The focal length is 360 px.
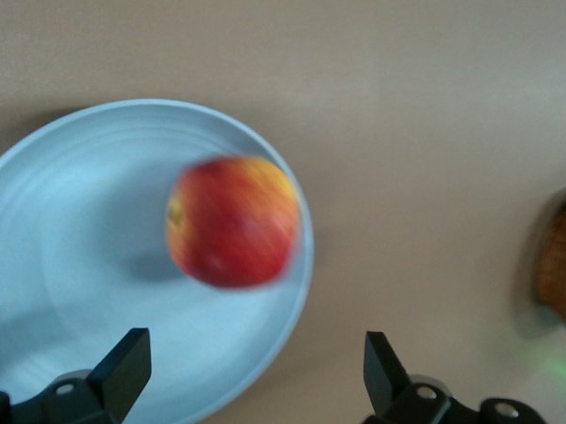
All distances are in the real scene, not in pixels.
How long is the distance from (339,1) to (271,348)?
0.834ft

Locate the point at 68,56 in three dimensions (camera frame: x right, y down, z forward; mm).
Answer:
(-108, -78, 181)

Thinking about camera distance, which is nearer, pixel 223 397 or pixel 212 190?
pixel 212 190

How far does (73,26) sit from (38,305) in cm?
14.5

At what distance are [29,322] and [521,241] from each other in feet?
1.782

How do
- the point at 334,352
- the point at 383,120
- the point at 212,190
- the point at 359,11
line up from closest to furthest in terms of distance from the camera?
the point at 212,190
the point at 359,11
the point at 383,120
the point at 334,352

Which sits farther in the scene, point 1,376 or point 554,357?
point 554,357

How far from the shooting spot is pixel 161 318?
0.228m

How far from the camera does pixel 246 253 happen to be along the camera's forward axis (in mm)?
175

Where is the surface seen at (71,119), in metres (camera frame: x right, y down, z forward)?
(-0.100, -0.044, 0.170)

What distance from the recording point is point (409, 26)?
0.993 ft

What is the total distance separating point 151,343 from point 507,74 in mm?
433

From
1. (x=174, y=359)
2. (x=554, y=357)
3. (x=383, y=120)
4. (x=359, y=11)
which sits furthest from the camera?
(x=554, y=357)

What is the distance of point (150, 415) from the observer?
8.80 inches

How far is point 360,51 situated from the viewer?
27.9cm

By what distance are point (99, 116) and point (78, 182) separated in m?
0.038

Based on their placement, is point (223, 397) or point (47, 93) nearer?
point (47, 93)

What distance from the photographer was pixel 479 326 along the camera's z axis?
0.467 meters

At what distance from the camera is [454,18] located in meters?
0.330

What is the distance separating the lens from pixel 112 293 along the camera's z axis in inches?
8.27

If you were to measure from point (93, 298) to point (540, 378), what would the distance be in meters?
0.728

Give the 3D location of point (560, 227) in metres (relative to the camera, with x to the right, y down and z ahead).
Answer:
(0.394, 0.023, 0.512)

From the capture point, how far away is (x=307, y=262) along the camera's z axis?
0.852 feet
